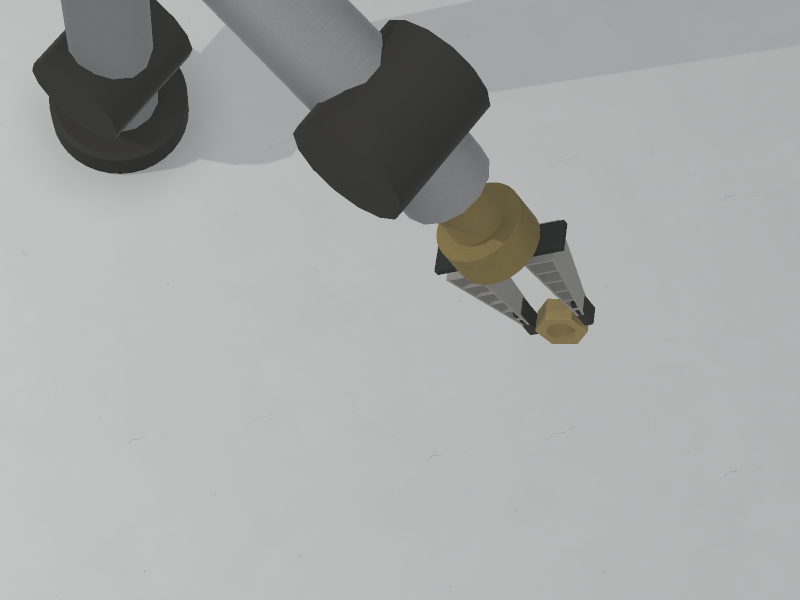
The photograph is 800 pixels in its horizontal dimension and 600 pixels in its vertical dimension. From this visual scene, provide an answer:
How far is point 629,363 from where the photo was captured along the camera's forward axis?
1.846 meters

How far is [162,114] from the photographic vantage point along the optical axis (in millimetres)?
1860

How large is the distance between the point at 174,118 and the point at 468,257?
1.409 feet

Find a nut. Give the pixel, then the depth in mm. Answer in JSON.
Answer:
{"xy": [559, 323], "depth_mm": 1602}

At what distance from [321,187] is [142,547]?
1.082 ft

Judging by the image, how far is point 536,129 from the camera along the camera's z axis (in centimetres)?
191.1

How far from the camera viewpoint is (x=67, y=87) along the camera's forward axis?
69.70 inches

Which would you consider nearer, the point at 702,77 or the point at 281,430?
the point at 281,430

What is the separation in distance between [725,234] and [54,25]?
580 millimetres

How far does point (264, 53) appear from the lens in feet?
4.693

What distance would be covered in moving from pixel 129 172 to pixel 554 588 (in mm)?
478

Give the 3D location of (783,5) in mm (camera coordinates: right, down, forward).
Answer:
(325, -250, 1961)

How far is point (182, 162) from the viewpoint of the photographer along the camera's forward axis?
6.184 feet

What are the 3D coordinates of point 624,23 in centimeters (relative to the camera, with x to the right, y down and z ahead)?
(18.9, -23.3, 194.7)

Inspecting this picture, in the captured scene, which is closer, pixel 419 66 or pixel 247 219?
pixel 419 66

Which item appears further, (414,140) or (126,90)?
(126,90)

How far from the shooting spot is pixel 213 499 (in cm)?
179.2

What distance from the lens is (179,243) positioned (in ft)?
6.106
